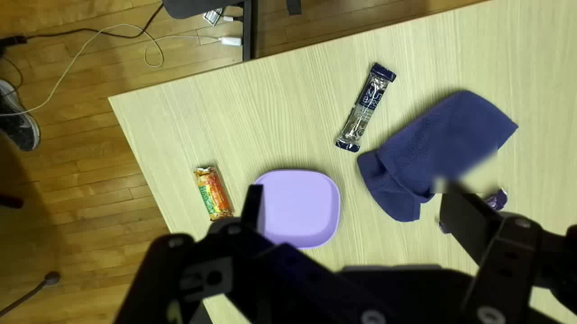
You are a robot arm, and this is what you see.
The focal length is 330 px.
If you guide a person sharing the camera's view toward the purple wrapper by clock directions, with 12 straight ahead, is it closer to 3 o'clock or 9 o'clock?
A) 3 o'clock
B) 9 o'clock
A
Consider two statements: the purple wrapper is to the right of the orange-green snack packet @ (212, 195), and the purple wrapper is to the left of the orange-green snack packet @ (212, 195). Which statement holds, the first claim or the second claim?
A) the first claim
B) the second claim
A
